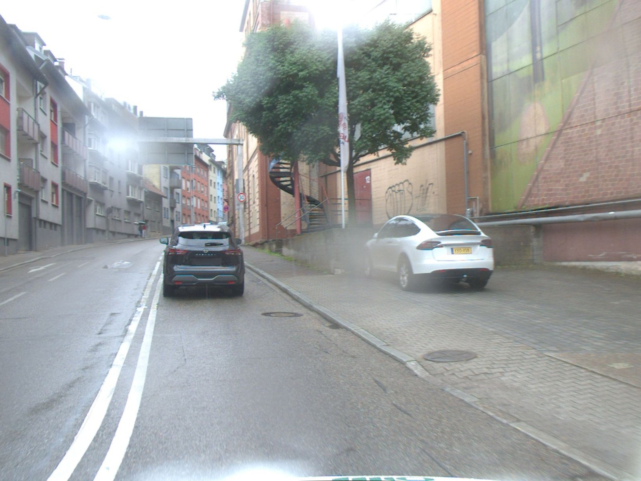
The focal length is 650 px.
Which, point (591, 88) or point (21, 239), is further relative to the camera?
point (21, 239)

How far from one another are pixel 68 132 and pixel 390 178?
33.0m

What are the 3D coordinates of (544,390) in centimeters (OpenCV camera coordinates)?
(233, 149, 663)

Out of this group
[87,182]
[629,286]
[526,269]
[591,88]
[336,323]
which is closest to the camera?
[336,323]

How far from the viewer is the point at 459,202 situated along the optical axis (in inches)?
974

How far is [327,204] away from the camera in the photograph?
30.1 m

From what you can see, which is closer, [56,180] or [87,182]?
[56,180]

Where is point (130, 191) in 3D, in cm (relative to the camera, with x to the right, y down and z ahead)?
(-2204, -539, 7600)

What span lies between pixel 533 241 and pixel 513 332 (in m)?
11.3

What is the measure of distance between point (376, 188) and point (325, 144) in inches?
413

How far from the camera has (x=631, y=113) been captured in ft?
58.0

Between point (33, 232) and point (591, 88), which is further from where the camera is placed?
point (33, 232)

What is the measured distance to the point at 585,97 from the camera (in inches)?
752

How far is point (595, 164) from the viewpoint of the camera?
1888 centimetres

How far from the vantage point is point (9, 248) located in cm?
3213

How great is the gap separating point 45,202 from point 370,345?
39157mm

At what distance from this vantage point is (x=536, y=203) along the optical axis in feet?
69.6

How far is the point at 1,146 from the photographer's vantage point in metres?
32.0

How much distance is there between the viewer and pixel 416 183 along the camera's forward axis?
27656mm

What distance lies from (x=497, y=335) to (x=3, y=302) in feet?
38.1

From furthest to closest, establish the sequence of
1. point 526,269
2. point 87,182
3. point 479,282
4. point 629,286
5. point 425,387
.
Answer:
point 87,182, point 526,269, point 629,286, point 479,282, point 425,387

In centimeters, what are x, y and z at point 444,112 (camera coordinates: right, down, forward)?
(494, -485, 2559)

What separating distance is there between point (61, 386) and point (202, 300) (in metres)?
8.37
